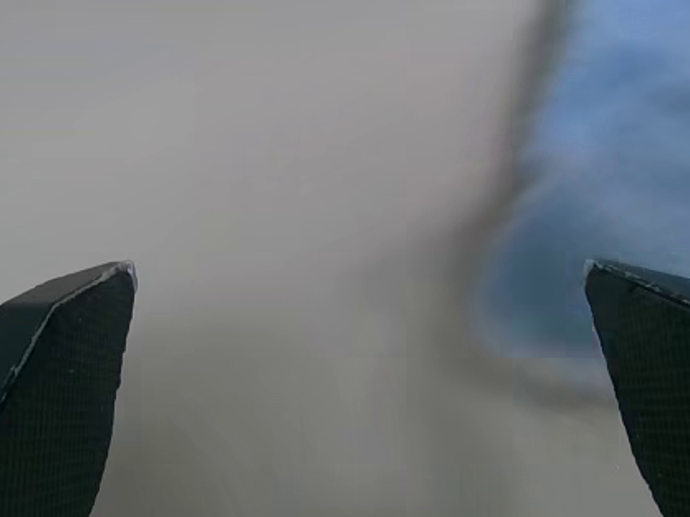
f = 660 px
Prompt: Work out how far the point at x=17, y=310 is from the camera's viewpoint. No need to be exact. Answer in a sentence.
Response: The distance between the lens and the point at x=17, y=310 is 0.07 meters.

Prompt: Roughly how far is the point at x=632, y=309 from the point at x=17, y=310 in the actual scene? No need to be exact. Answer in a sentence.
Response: The segment joining the point at x=632, y=309 and the point at x=17, y=310 has a length of 0.08 meters.

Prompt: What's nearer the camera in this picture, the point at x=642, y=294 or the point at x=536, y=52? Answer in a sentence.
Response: In this photo, of the point at x=642, y=294 and the point at x=536, y=52, the one closer to the camera is the point at x=642, y=294.

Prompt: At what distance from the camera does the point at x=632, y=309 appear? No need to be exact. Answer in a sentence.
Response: In camera coordinates, the point at x=632, y=309 has a depth of 0.09 meters.

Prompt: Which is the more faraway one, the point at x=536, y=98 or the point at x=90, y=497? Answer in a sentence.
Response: Ranking the point at x=536, y=98 and the point at x=90, y=497 by depth, the farther comes out as the point at x=536, y=98.

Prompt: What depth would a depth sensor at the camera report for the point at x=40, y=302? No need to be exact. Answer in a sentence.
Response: The picture puts the point at x=40, y=302 at a depth of 0.07 meters.

